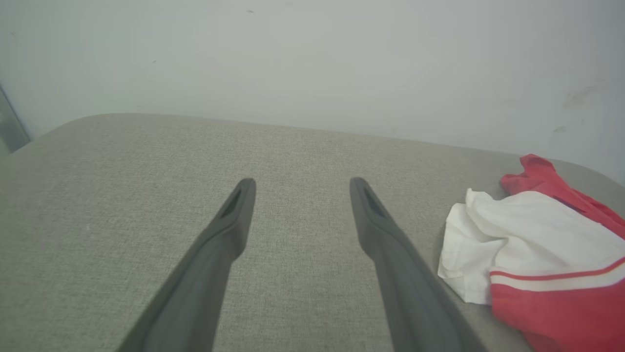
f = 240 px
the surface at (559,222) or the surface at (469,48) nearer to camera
the surface at (559,222)
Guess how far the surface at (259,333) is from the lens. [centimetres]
16.4 cm
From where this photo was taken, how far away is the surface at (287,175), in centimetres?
30.1 cm
